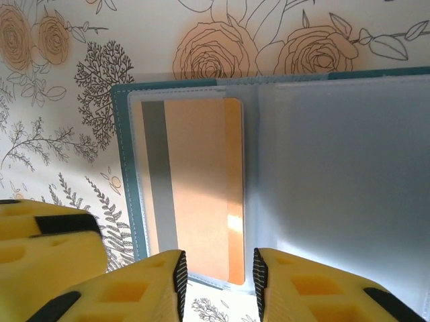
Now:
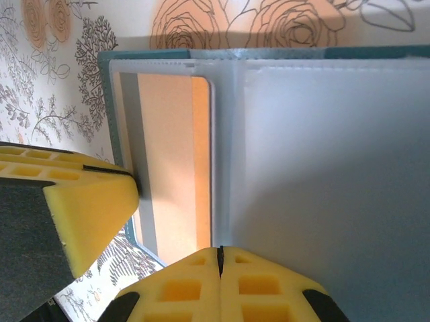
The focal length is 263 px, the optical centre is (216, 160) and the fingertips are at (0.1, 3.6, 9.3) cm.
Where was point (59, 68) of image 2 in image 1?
[50, 90]
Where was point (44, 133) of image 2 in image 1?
[22, 159]
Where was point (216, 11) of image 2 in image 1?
[245, 40]
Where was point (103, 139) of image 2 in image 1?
[111, 157]
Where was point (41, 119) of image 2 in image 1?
[20, 143]
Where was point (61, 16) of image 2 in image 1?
[56, 39]
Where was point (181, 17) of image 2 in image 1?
[209, 44]
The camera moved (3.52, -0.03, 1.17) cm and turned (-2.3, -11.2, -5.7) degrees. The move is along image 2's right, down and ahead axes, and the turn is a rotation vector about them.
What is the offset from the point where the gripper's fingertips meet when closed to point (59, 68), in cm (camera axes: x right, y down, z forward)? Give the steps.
Same point in image 1: (50, 90)
Lens distortion: small
Without the rotation = (50, 90) rotated by (2.3, 11.2, 5.7) degrees = (121, 73)
Disparity in x = 121 - 59 = 62 px
Pixels from centre = 121 - 216 = -95 px
Depth = (focal length * move right - pixels from centre * move ahead) / disparity = (263 * 3.52 - (-95) * 1.17) / 62 = (925.76 - (-111.15)) / 62 = 1036.91 / 62 = 16.7 cm
Right of the camera ≈ -10.1 cm
Down from the camera ≈ -6.0 cm
Offset = (right, down, depth) - fingertips = (-10.1, -6.0, 16.7) - (0.1, 3.6, 9.3) = (-10.2, -9.6, 7.4) cm
Would closing now pinch that exact spot? no
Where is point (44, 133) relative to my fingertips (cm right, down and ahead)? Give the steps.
Same point in image 1: (22, 159)
Lens distortion: small
Without the rotation = (22, 159) rotated by (2.3, 11.2, 5.7) degrees = (93, 134)
Disparity in x = 93 - 44 = 49 px
Pixels from centre = 93 - 216 = -123 px
Depth = (focal length * move right - pixels from centre * move ahead) / disparity = (263 * 3.52 - (-123) * 1.17) / 49 = (925.76 - (-143.91)) / 49 = 1069.67 / 49 = 21.8 cm
Right of the camera ≈ -14.5 cm
Down from the camera ≈ -2.3 cm
Offset = (right, down, depth) - fingertips = (-14.5, -2.3, 21.8) - (0.1, 3.6, 9.3) = (-14.6, -5.9, 12.5) cm
Would closing now pinch that exact spot? no
